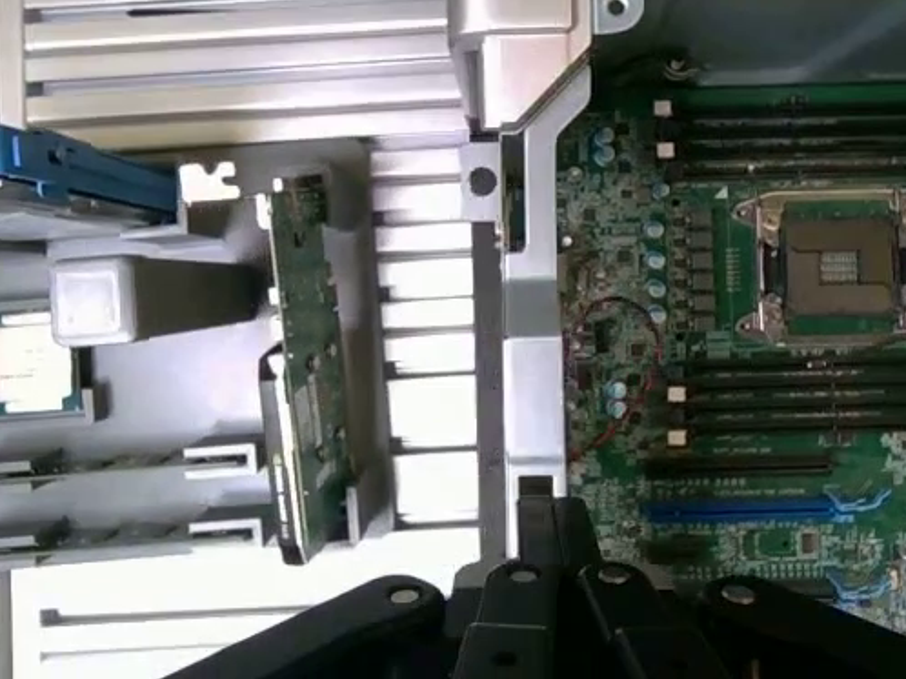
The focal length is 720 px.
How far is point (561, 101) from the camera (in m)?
0.222
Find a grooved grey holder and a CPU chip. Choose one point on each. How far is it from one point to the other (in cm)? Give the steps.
Grooved grey holder: at (106, 468), depth ≈ 35.7 cm
CPU chip: at (35, 363), depth ≈ 35.4 cm
Offset across the image ≈ 6.3 cm
Depth offset = 35.7 - 35.4 = 0.3 cm
Distance = √(offset across the image² + depth offset²) = √(6.3² + 0.3²) = 6.3 cm
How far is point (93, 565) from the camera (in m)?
0.372
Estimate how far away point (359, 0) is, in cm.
38.3
